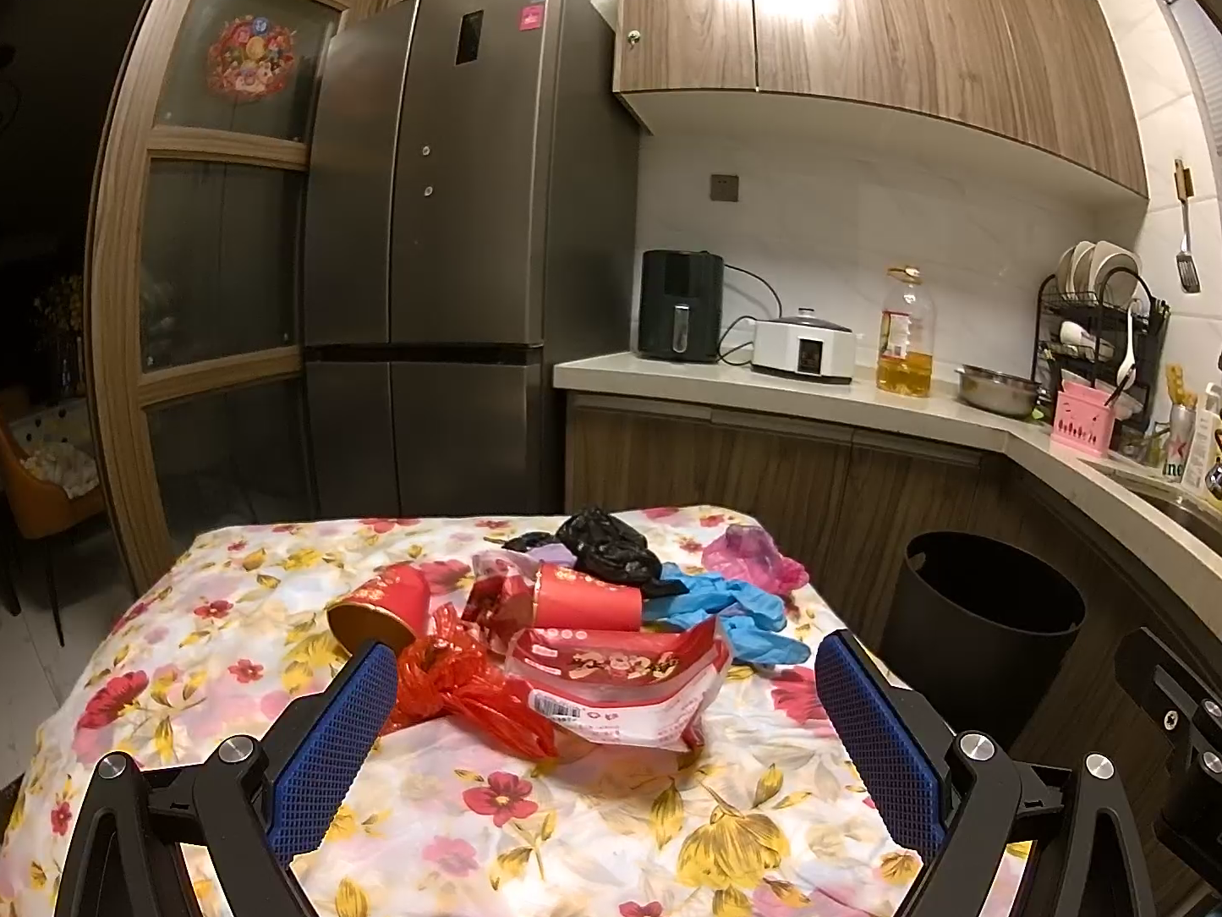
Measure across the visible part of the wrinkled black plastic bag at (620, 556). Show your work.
Real size ≈ 12.0 cm
Edges: (563, 524), (683, 592)
Apparent size = sqrt((683 - 563)^2 + (592 - 524)^2) = 138 px
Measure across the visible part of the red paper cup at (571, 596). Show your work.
Real size ≈ 8.4 cm
Edges: (534, 595), (641, 600)
Apparent size = sqrt((641 - 534)^2 + (600 - 595)^2) = 107 px
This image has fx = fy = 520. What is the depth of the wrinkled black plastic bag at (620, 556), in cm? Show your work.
Depth = focal length * real size / apparent size = 520 * 12.0 / 138 = 45.2 cm
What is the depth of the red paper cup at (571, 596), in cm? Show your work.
Depth = focal length * real size / apparent size = 520 * 8.4 / 107 = 40.8 cm
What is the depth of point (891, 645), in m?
0.459
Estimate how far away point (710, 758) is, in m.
0.319
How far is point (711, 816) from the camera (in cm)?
28.0
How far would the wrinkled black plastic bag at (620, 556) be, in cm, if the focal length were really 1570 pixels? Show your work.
Depth = focal length * real size / apparent size = 1570 * 12.0 / 138 = 136.5 cm
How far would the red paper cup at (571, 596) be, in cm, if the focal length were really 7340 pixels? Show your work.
Depth = focal length * real size / apparent size = 7340 * 8.4 / 107 = 576.2 cm
